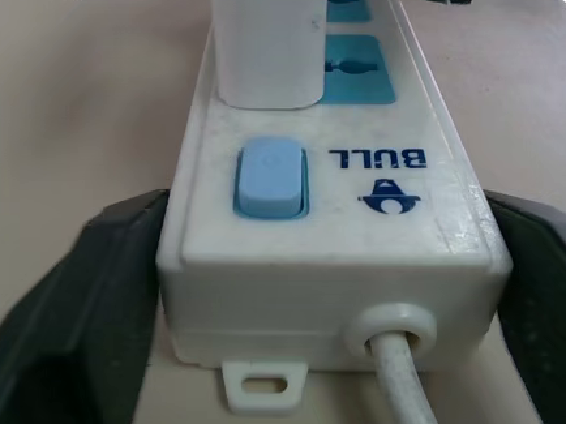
Operator: If the blue switch button stays put, which way does the power strip go to reach it, right or left?
Robot: left
Operator: Check this for me: is the blue switch button narrower than 3 centimetres? True or false?
Robot: true
